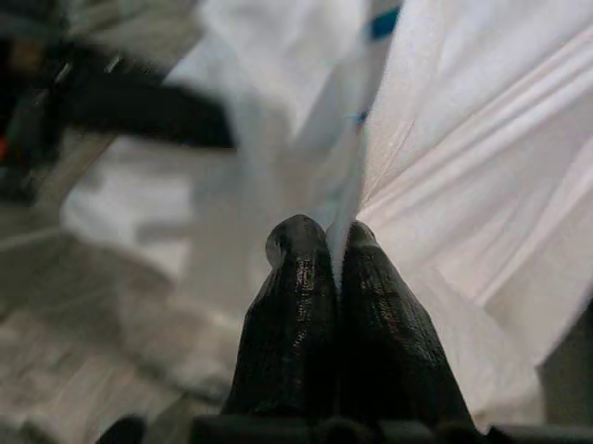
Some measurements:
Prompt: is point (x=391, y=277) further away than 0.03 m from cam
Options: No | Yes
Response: Yes

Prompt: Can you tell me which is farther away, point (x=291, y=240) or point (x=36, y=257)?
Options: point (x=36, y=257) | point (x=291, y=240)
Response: point (x=36, y=257)

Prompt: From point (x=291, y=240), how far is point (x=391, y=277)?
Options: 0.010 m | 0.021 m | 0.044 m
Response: 0.021 m

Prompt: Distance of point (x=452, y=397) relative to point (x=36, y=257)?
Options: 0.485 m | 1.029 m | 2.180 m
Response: 1.029 m

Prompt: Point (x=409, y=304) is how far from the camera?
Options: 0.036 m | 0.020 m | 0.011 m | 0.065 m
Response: 0.065 m

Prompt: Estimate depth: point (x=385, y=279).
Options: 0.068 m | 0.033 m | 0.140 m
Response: 0.068 m

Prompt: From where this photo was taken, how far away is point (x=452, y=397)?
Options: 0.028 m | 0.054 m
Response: 0.054 m

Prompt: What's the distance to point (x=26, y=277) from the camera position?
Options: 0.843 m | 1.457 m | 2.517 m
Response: 0.843 m

